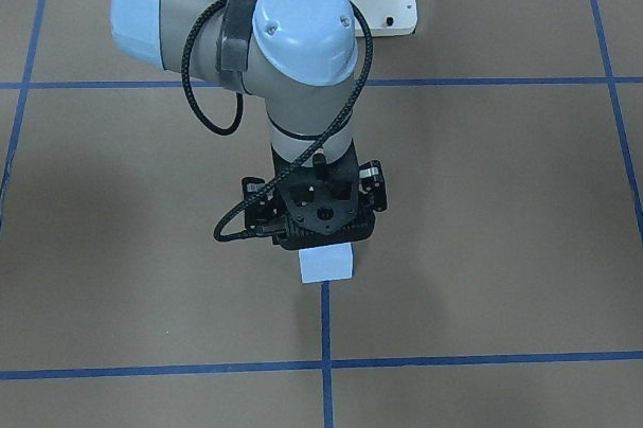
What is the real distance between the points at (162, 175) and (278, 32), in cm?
44.7
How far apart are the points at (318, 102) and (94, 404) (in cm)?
44.9
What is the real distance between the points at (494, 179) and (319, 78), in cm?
44.8
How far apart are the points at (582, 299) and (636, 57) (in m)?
0.396
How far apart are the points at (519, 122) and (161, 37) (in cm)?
55.3
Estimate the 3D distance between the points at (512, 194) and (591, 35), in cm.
30.3
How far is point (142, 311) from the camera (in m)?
0.849
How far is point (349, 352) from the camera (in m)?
0.840
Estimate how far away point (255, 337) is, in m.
0.844
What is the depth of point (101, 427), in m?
0.790
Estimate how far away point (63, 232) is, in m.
0.882
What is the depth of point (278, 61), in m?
0.539
